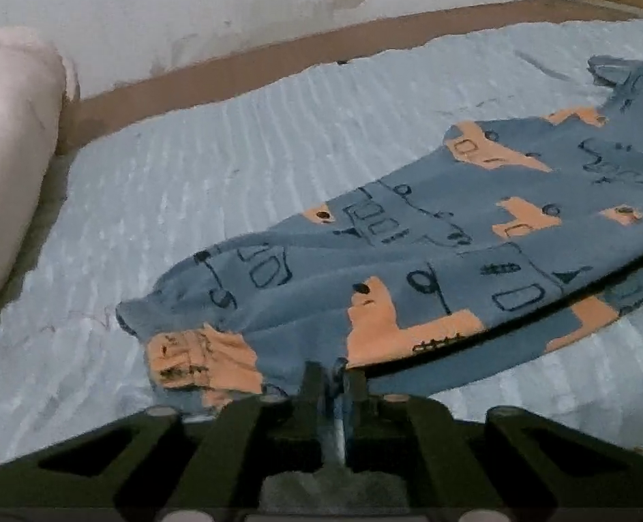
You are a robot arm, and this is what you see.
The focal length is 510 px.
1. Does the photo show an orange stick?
No.
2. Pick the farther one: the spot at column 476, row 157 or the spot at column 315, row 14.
spot at column 315, row 14
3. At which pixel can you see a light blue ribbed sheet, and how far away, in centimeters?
column 264, row 149, 46.8 centimeters
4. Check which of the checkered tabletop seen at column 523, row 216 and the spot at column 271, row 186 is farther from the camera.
Not in view.
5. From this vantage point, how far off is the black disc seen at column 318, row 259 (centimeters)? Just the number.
Not visible.
